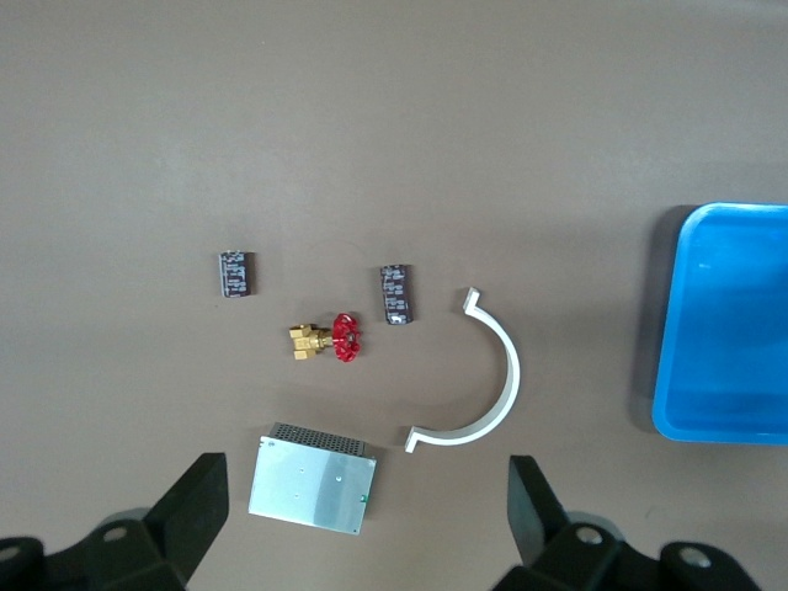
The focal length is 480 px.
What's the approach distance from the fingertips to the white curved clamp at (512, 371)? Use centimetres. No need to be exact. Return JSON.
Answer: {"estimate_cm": 35}
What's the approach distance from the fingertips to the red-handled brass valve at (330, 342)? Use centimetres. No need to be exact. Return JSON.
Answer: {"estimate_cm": 35}
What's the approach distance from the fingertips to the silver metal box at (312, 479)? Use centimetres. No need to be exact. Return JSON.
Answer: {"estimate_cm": 35}
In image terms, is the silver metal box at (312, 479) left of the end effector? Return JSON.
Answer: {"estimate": true}
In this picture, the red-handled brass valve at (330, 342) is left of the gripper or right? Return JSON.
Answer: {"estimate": "left"}
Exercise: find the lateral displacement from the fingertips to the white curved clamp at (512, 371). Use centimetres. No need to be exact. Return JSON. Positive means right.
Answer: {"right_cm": 14}
